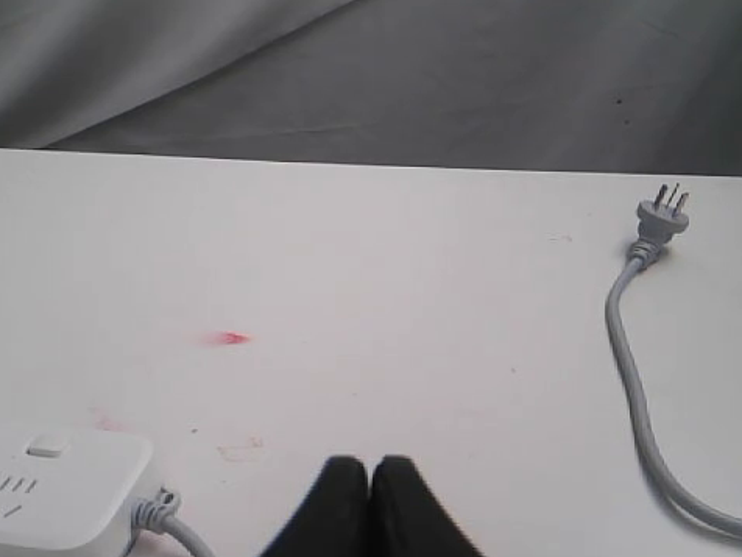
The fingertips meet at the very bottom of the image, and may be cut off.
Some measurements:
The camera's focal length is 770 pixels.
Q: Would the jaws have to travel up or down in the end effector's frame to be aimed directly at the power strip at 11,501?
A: Down.
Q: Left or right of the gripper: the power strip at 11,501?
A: Left.
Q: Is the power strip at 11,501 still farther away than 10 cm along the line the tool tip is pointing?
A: Yes.
